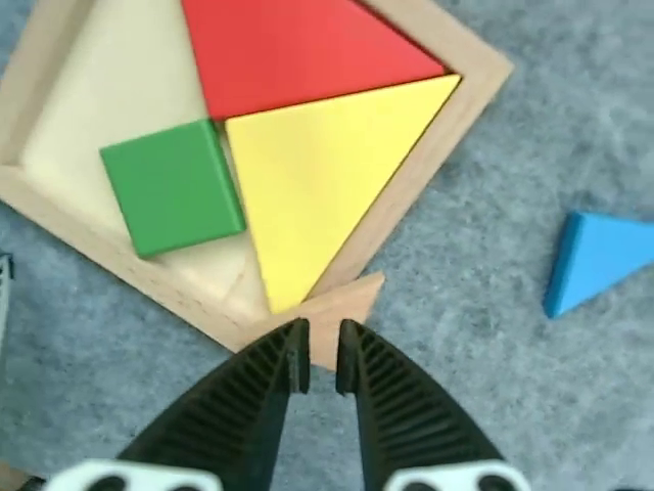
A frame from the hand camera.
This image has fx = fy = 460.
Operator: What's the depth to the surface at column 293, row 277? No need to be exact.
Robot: 14 centimetres.
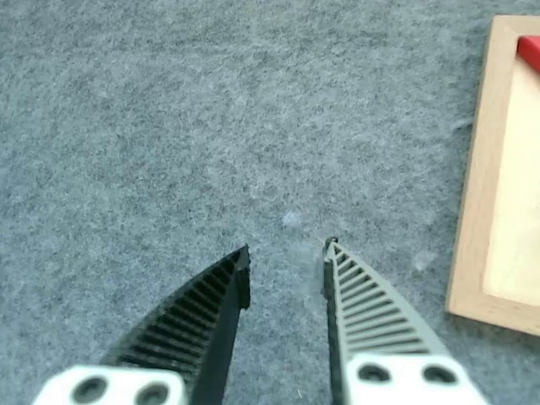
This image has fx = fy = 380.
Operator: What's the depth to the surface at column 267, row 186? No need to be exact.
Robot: 17 centimetres.
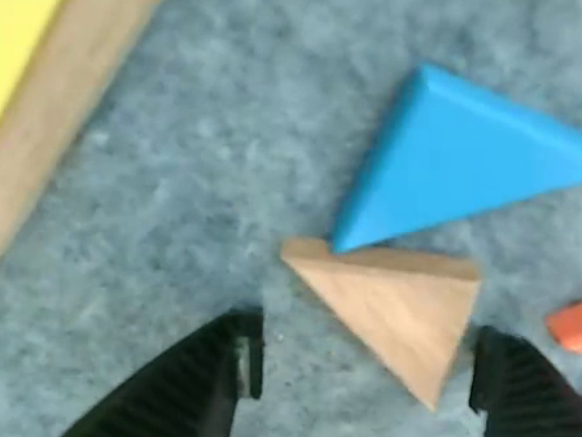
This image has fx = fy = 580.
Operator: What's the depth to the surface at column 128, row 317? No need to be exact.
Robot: 12 centimetres.
